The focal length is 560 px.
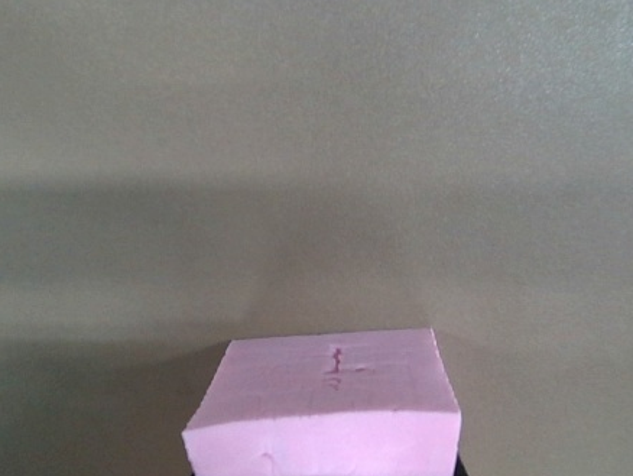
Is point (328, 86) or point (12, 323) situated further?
point (12, 323)

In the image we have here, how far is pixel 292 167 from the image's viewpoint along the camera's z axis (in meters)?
0.167

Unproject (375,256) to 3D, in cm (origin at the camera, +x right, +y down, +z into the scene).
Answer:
(1.8, 0.6, 17.1)

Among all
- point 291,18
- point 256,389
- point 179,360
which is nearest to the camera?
point 256,389

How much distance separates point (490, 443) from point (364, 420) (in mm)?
85

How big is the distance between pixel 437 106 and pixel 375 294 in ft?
0.195

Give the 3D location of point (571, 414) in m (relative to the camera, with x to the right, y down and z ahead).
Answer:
(0.085, 0.059, 0.178)

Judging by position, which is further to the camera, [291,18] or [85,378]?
[85,378]

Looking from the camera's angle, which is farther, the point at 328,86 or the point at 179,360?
the point at 179,360

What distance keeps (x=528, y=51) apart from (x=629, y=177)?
0.161 feet

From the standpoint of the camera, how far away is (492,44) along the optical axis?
0.514ft

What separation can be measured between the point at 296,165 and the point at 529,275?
79 mm

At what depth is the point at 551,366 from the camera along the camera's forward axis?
0.573 feet

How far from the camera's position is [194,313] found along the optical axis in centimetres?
17.9

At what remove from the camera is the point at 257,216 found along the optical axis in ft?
0.561

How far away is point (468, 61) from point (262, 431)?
0.114 meters

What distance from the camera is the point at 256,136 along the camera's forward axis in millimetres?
166

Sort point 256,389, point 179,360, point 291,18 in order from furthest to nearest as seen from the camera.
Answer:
point 179,360
point 291,18
point 256,389

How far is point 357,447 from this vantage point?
0.120 m

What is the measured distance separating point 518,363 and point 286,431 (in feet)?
0.297

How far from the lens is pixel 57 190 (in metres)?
0.174

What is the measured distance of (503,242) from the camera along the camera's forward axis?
168mm

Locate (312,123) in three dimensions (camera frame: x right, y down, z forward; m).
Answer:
(-0.001, -0.033, 0.164)
